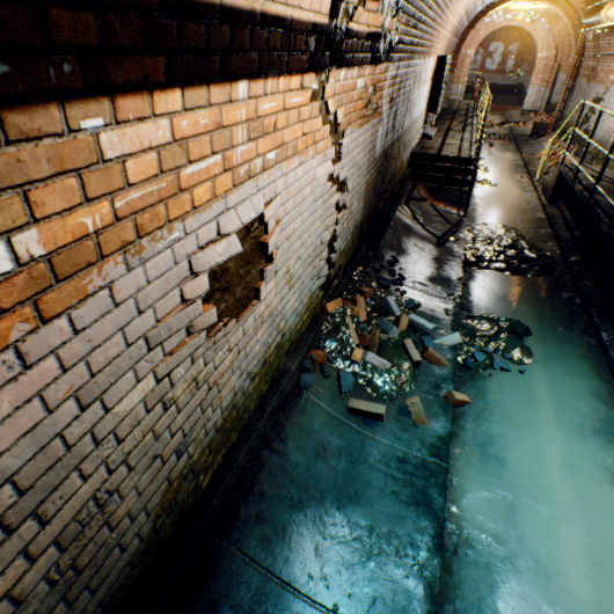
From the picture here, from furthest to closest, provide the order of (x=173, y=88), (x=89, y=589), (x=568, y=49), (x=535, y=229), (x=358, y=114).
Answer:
(x=568, y=49)
(x=535, y=229)
(x=358, y=114)
(x=89, y=589)
(x=173, y=88)

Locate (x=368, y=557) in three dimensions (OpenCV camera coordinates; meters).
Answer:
(0.41, 1.63, 2.51)

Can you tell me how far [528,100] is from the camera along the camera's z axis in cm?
1858

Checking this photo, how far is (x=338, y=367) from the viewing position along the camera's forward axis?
3.59 meters

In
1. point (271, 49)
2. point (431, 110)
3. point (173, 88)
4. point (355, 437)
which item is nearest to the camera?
point (173, 88)

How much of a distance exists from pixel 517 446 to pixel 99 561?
129 inches

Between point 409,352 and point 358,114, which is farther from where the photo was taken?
point 409,352

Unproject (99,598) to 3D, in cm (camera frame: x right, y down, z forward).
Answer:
(-85, 119, 161)

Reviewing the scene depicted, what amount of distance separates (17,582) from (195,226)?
1.31m

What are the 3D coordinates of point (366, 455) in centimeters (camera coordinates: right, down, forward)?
(49, 120, 306)

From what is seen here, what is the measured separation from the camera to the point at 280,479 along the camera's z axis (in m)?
2.67

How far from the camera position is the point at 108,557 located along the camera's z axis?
5.24 feet

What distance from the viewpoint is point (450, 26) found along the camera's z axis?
8469mm

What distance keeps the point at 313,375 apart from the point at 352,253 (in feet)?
6.69

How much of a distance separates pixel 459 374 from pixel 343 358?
1.40 m

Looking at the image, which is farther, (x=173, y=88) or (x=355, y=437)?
(x=355, y=437)

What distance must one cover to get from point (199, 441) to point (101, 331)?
1086mm

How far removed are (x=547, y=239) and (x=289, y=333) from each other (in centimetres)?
632

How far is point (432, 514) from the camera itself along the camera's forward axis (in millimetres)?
2753

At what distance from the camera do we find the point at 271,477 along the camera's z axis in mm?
2639

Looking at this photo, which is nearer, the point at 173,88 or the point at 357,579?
the point at 173,88

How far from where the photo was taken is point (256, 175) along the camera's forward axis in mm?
1935

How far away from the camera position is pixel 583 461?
324 cm
